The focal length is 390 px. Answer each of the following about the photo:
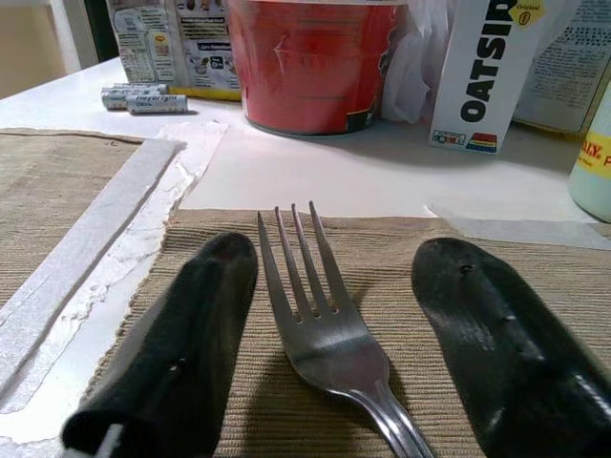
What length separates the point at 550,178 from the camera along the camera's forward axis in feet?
0.73

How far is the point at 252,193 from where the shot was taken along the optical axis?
20.0 cm

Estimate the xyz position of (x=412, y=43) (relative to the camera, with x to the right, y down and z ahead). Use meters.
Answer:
(0.069, -0.116, 0.243)

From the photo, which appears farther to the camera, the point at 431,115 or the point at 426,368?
the point at 431,115

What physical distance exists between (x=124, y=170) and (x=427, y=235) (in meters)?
0.17

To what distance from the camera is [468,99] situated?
0.24m

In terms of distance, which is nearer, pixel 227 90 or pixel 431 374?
pixel 431 374

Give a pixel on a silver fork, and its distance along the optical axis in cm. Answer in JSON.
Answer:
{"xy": [315, 316], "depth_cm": 12.3}

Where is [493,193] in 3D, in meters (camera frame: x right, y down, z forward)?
(0.102, -0.017, 0.205)

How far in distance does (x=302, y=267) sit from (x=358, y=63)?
0.17m

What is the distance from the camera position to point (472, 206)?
0.19 metres

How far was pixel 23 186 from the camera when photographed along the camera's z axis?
19.1 cm

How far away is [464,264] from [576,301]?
0.271 feet

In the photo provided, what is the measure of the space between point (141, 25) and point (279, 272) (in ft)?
1.00

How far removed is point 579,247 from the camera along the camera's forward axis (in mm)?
163

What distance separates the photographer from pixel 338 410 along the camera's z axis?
3.84 inches

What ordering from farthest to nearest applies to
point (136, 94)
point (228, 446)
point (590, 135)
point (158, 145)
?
point (136, 94) → point (158, 145) → point (590, 135) → point (228, 446)

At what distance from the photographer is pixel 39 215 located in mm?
170
